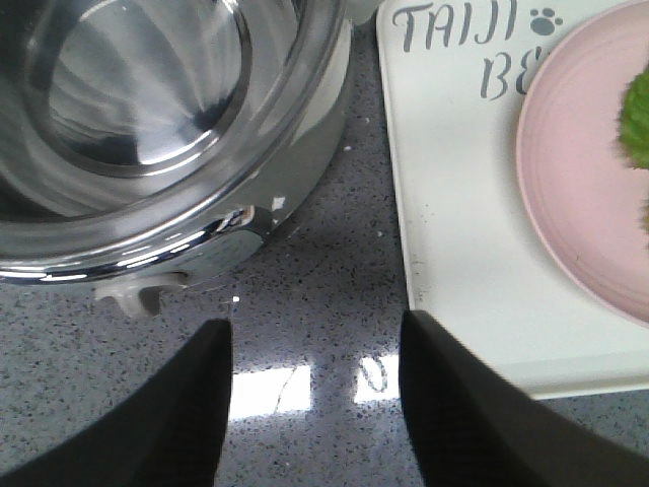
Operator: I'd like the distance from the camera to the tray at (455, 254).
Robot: 0.302 m.
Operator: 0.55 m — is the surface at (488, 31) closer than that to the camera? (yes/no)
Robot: Yes.
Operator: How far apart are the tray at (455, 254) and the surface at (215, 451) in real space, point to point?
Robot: 0.227 m.
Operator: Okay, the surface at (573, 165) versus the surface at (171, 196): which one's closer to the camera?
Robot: The surface at (171, 196).
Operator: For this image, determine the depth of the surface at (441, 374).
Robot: 0.089 m.
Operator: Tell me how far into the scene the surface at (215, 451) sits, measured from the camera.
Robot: 0.103 m.
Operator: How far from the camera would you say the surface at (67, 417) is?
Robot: 0.307 m.
